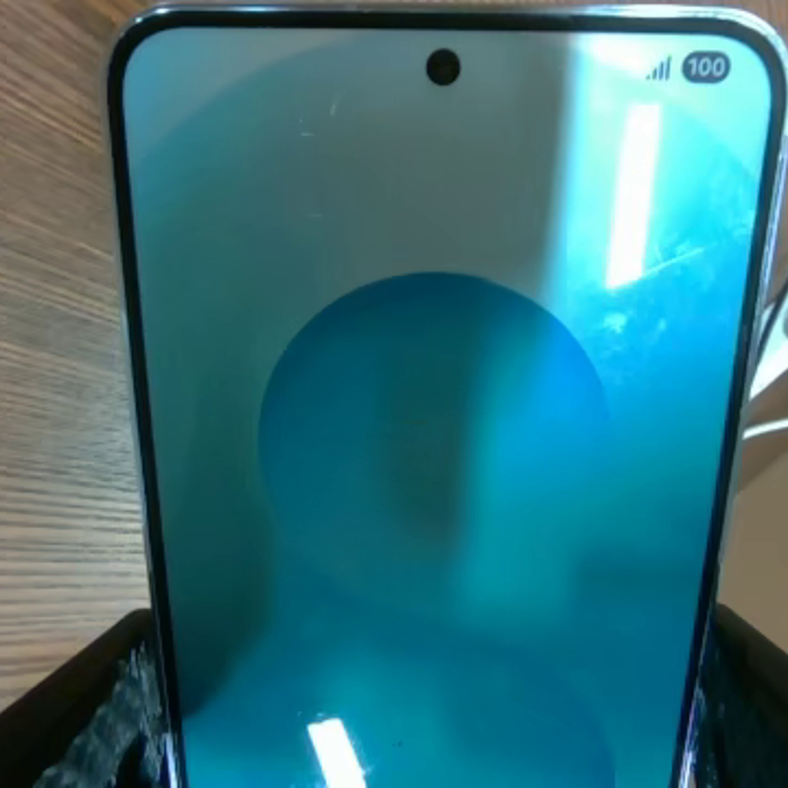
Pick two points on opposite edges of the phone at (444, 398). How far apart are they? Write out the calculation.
True span ≈ 6.9 cm
Endpoints: (134, 398), (745, 398)
Span in the image = 745 - 134 = 611 px
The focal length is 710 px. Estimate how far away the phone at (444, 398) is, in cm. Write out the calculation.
Distance from the camera = focal length × true span / span in the image = 710 × 6.9 / 611 = 8.0 cm
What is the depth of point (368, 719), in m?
0.093
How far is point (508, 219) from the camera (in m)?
0.074
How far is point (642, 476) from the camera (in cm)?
8.2
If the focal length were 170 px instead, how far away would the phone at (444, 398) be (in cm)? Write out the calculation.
Distance from the camera = focal length × true span / span in the image = 170 × 6.9 / 611 = 1.9 cm
